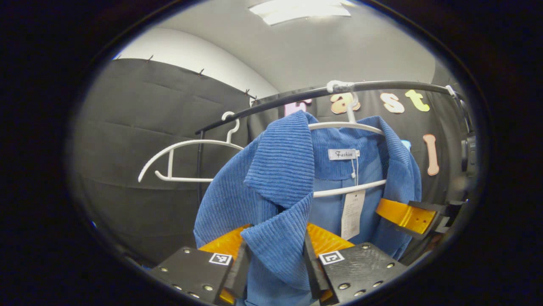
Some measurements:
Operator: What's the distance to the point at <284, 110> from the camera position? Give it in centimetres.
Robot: 117.6 cm.
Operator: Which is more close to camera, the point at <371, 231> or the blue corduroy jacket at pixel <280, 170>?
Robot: The blue corduroy jacket at pixel <280, 170>.
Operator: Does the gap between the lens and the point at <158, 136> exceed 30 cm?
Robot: Yes.
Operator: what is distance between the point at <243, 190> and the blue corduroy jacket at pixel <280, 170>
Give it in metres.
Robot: 0.051 m.
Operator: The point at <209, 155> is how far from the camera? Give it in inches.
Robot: 39.6 in.
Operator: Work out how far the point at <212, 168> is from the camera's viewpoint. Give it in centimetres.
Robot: 100.5 cm.
